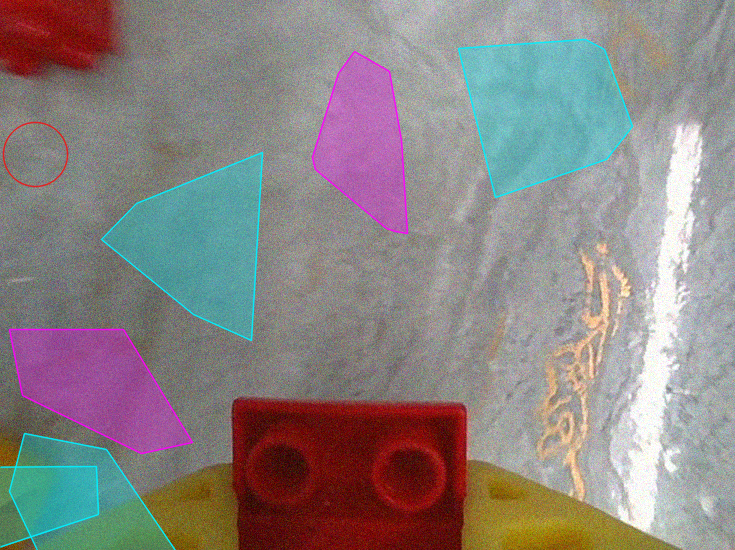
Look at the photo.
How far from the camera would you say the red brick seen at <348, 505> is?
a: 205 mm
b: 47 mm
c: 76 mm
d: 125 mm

c

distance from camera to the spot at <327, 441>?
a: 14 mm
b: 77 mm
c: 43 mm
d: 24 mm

b

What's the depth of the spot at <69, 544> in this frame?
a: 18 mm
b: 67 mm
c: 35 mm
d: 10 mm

b

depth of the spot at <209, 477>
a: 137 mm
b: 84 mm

b

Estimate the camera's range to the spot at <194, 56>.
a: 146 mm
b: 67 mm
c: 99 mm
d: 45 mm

a

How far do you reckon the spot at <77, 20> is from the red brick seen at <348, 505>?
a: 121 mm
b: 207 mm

a

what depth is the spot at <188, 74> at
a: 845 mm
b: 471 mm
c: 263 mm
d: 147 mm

d

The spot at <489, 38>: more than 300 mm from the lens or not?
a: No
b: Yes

a

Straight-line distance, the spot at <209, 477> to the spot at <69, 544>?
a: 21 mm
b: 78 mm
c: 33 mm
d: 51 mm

a

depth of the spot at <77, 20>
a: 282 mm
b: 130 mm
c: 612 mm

b

